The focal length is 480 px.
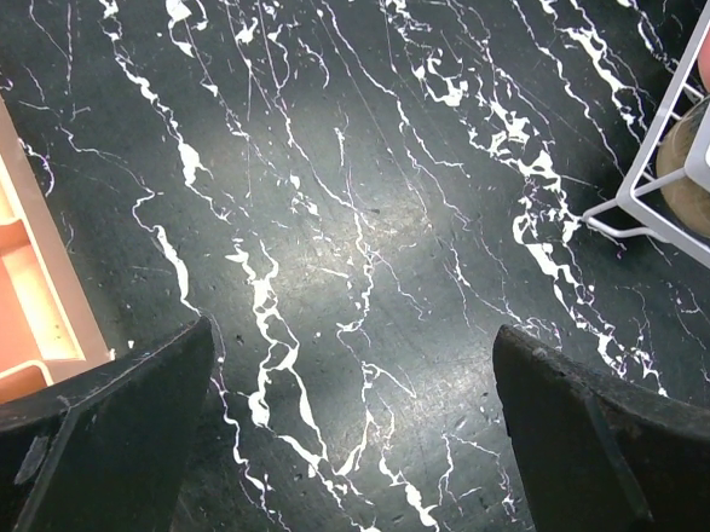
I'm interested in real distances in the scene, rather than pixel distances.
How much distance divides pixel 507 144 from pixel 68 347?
1.032ft

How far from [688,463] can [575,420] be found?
0.105 feet

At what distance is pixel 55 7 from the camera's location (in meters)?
0.307

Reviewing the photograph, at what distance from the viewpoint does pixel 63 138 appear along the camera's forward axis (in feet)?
0.965

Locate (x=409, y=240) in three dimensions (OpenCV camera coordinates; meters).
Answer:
(0.037, -0.017, 0.321)

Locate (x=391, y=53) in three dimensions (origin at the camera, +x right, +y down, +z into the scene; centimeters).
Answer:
(2.6, -15.3, 34.3)

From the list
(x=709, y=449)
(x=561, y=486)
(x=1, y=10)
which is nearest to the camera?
(x=709, y=449)

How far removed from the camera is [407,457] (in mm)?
296

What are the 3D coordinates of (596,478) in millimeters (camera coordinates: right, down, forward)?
(43, 38, 83)

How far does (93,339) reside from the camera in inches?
10.39

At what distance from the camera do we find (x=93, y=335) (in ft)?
0.873

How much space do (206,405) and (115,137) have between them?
0.177 metres

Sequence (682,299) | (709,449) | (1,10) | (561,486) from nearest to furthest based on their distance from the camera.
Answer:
1. (709,449)
2. (561,486)
3. (1,10)
4. (682,299)

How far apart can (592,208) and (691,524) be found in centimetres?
32.6

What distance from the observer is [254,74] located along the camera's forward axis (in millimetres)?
323

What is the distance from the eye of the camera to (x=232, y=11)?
0.328m

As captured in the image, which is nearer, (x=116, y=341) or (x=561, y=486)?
(x=561, y=486)

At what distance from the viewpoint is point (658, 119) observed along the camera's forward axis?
31.4 cm

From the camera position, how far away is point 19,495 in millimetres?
65

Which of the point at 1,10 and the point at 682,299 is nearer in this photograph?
the point at 1,10

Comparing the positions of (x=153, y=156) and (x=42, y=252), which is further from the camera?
(x=153, y=156)

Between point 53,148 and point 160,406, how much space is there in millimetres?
253
